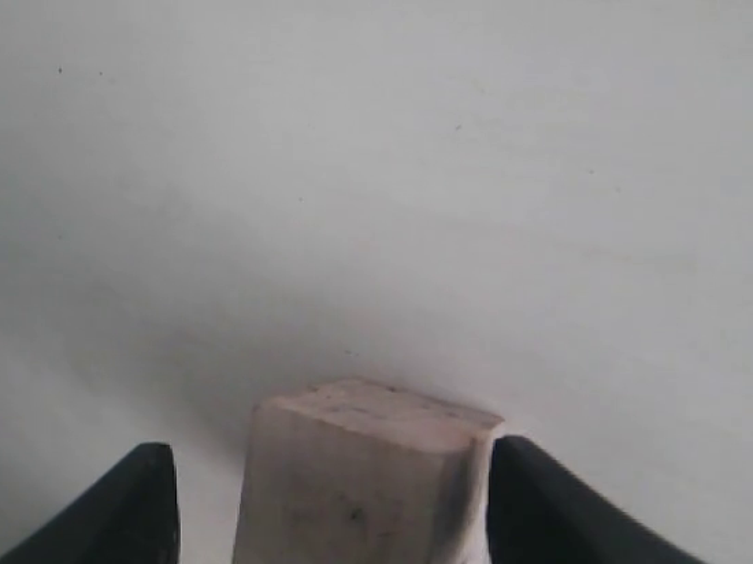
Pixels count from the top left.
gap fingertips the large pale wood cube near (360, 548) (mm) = 11
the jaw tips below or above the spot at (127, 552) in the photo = above
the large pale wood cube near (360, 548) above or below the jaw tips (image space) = below
